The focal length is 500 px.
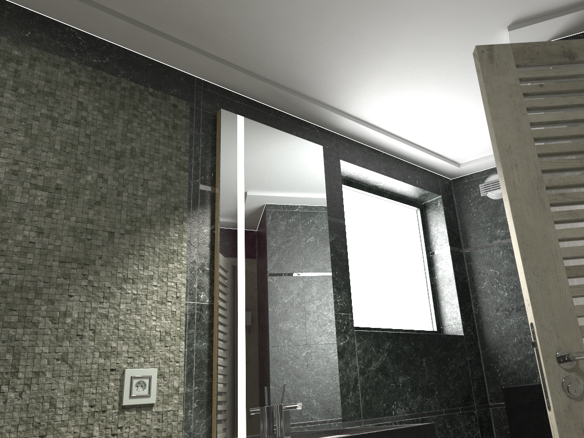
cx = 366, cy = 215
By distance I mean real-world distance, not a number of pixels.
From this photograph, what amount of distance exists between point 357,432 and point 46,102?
1.94 m

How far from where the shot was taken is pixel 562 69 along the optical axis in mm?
1951

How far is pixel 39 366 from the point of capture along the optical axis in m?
1.69

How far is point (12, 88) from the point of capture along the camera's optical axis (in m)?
1.91

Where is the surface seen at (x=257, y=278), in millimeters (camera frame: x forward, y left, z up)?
(2376, 521, -299)

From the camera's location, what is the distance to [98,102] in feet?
7.01

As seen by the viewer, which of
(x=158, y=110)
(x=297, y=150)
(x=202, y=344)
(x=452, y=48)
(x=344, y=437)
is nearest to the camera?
(x=344, y=437)

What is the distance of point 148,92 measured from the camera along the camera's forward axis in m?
2.33

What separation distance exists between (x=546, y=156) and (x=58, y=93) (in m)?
1.95

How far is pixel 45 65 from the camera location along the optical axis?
203 centimetres

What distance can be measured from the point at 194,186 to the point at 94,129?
47cm

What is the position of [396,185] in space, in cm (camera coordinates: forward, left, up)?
(361, -22, 22)

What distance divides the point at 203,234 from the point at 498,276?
2.23m

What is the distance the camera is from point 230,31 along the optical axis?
2.32 metres

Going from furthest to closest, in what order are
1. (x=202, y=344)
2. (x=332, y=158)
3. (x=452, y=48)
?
1. (x=332, y=158)
2. (x=452, y=48)
3. (x=202, y=344)

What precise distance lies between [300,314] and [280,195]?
2.07 ft

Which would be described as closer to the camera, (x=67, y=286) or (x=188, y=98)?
(x=67, y=286)

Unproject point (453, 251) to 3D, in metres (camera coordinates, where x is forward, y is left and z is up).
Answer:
(3.74, -0.65, -0.27)

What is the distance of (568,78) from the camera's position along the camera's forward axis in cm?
196

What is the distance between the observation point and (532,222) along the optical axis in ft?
5.63

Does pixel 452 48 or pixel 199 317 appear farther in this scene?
pixel 452 48

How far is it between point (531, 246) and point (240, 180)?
4.80 ft

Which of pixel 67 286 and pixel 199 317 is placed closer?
pixel 67 286
